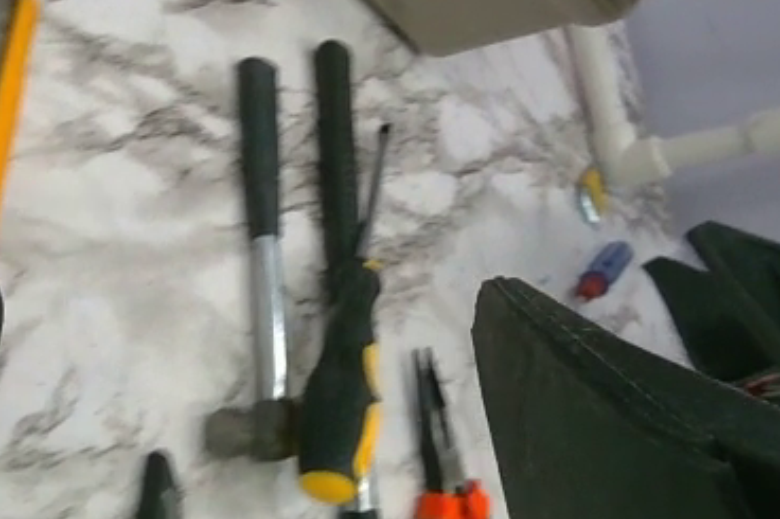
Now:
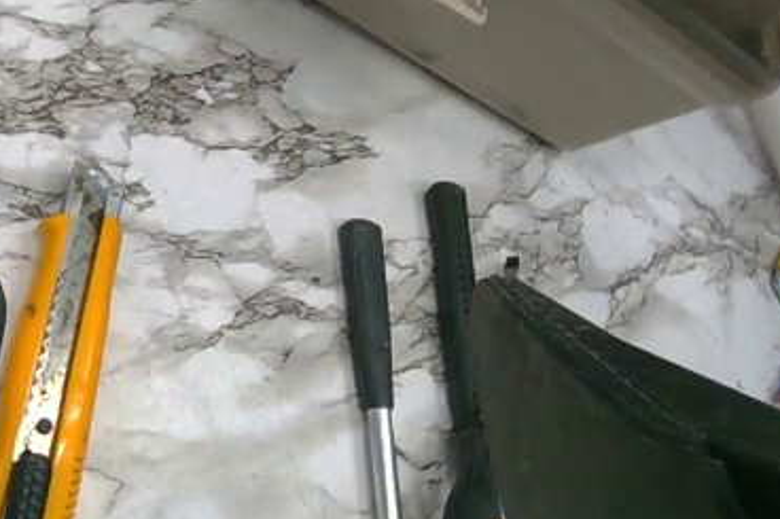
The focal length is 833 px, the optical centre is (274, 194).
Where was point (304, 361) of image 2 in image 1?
[199, 183]
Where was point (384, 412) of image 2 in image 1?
[271, 240]
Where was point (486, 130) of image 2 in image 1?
[364, 12]
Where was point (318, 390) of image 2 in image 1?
[211, 214]
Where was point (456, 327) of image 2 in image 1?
[336, 178]
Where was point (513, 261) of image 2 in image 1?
[384, 129]
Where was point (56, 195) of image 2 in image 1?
out of view
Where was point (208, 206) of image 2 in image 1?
[117, 14]
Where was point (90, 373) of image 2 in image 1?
out of view
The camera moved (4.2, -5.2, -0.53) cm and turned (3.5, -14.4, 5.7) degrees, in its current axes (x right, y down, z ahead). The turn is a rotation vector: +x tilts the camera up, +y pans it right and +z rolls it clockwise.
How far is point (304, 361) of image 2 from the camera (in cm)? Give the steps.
In image 1: (199, 183)
Lens distortion: small
Without the rotation = (199, 183) rotated by (-3.5, 14.4, -5.7) degrees = (411, 231)
Shift in y = 231 - 361 = -130 px
Pixels from centre = 231 - 194 = 37 px
Depth = (focal length · move down - pixels from centre · move ahead) / shift = (833 · (-5.2) - 37 · (-0.53)) / (-130) = (-4331.6 - (-19.61)) / (-130) = -4311.99 / (-130) = 33.2 cm
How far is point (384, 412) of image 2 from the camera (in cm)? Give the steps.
In image 1: (271, 240)
Lens distortion: small
Without the rotation = (271, 240) rotated by (-3.5, 14.4, -5.7) degrees = (492, 283)
Shift in y = 283 - 412 = -129 px
Pixels from centre = 283 - 194 = 89 px
Depth = (focal length · move down - pixels from centre · move ahead) / shift = (833 · (-5.2) - 89 · (-0.53)) / (-129) = (-4331.6 - (-47.17)) / (-129) = -4284.43 / (-129) = 33.2 cm
